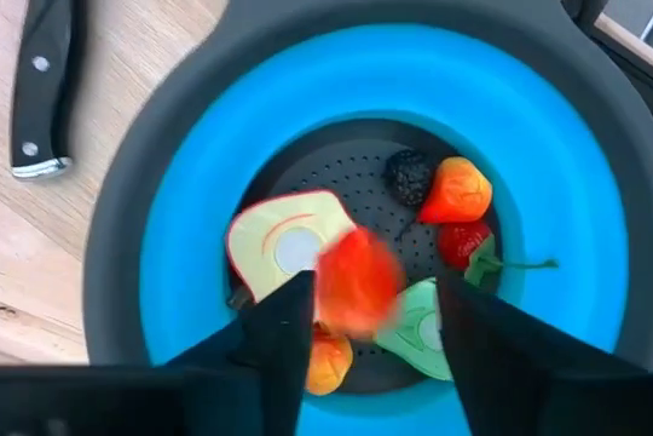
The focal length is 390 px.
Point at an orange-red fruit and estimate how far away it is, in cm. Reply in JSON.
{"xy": [457, 200], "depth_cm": 18.2}
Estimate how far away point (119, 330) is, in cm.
12.2
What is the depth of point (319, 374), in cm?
17.5
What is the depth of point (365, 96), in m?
0.163
